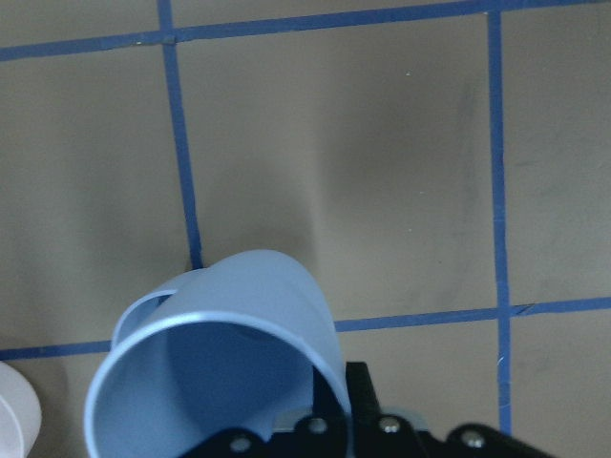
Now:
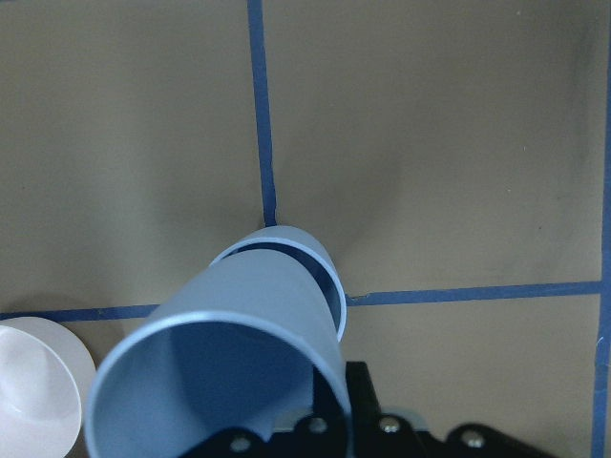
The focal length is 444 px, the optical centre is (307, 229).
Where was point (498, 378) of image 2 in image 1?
[412, 398]
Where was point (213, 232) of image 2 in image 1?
[144, 274]
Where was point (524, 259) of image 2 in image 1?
[427, 290]
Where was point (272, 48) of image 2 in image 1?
[190, 107]
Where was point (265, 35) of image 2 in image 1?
[184, 97]
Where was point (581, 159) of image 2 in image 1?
[472, 200]
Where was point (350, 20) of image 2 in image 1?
[260, 82]
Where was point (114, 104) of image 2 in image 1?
[47, 160]
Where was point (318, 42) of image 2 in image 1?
[231, 102]
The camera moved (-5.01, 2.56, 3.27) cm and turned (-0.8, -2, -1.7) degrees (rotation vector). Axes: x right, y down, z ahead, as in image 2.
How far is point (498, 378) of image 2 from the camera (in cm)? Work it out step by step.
In image 1: (412, 398)
Lens distortion: small
Without the rotation = (412, 398) rotated by (0.8, 2, 1.7) degrees = (423, 396)
Shift in x = 423 − 498 = -75 px
Pixels from centre = 423 − 307 = 116 px
Depth = (focal length × move right − pixels from centre × move ahead) ÷ shift = (444 × (-5.01) − 116 × 3.27) ÷ (-75) = (-2224.44 − 379.32) ÷ (-75) = -2603.76 ÷ (-75) = 34.7 cm
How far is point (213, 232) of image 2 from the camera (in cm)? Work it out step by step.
In image 1: (144, 274)
Lens distortion: small
Without the rotation = (144, 274) rotated by (0.8, 2, 1.7) degrees = (160, 263)
Shift in x = 160 − 213 = -53 px
Pixels from centre = 160 − 307 = -147 px
Depth = (focal length × move right − pixels from centre × move ahead) ÷ shift = (444 × (-5.01) − (-147) × 3.27) ÷ (-53) = (-2224.44 − (-480.69)) ÷ (-53) = -1743.75 ÷ (-53) = 32.9 cm
